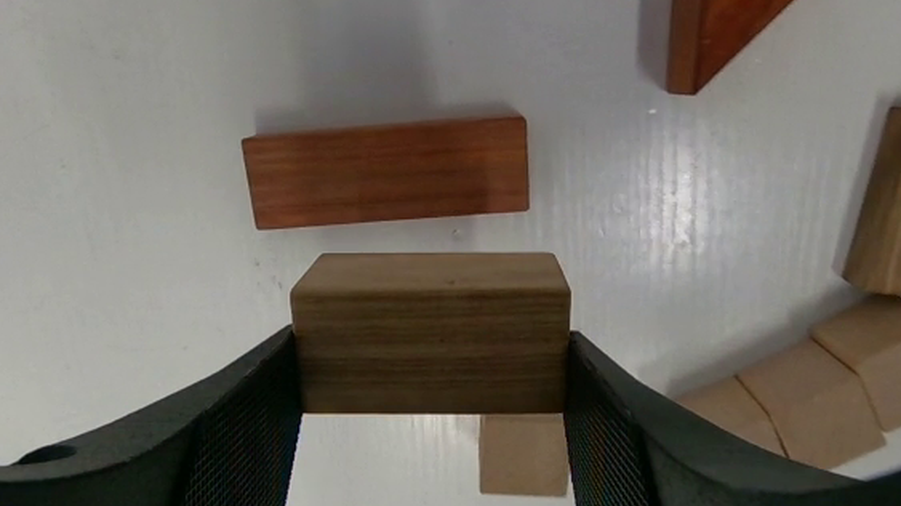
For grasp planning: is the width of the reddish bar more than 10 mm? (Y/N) Y.
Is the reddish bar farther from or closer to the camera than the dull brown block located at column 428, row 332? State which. farther
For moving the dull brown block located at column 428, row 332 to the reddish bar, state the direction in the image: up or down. up
